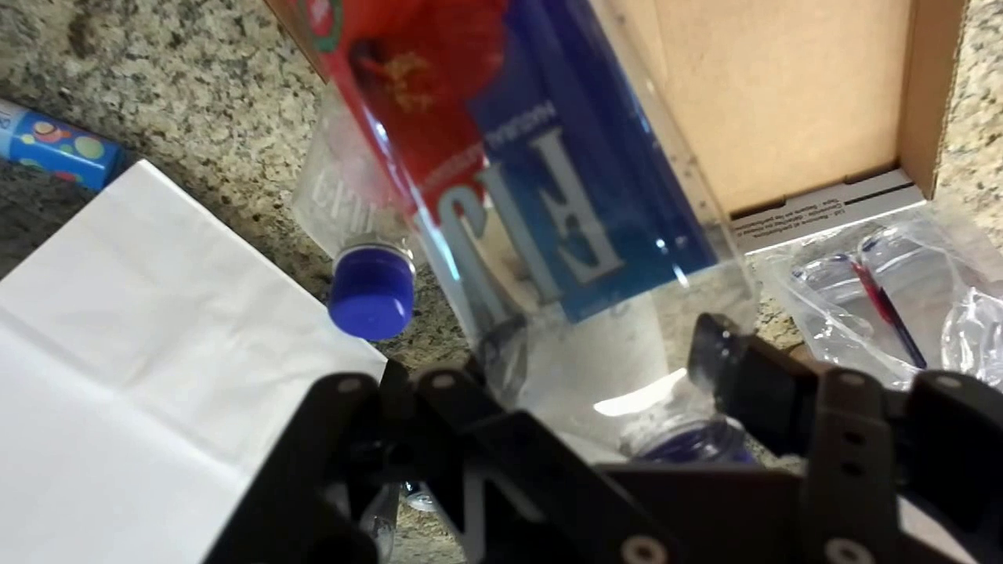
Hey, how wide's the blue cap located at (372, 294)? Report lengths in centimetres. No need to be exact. 3 centimetres or so.
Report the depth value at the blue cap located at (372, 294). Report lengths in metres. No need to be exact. Somewhere near 0.21 metres.
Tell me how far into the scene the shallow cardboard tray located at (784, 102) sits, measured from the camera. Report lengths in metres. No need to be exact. Looks like 0.38 metres.
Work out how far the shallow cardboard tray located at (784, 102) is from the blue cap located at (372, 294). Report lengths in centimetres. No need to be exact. ~31 centimetres
